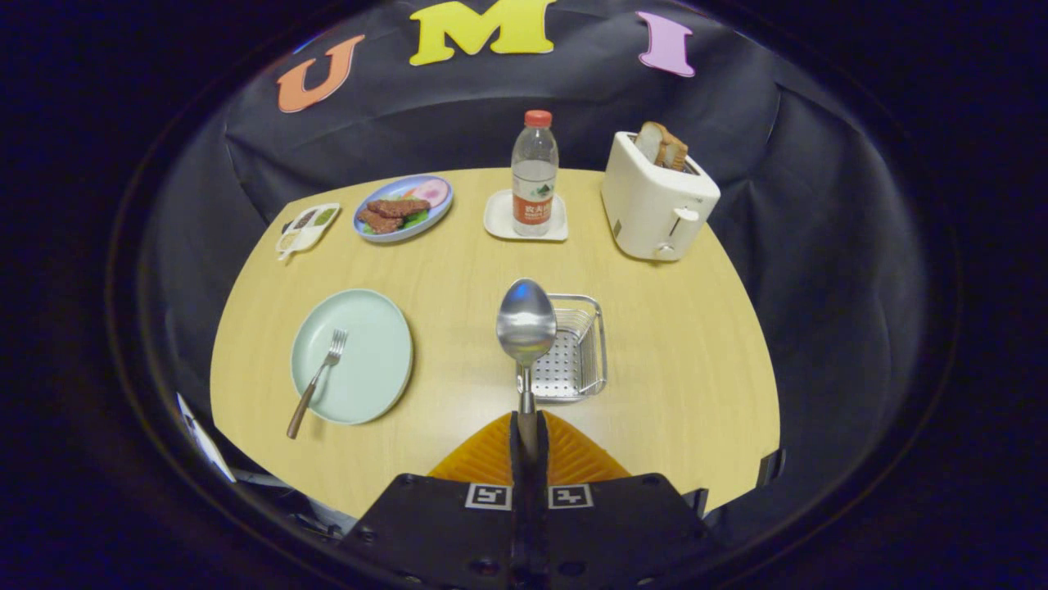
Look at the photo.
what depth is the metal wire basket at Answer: 29.3 cm.
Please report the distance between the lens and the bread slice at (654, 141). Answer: 30.5 cm.
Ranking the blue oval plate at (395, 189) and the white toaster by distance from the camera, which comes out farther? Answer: The blue oval plate.
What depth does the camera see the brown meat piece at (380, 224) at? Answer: 39.0 cm.
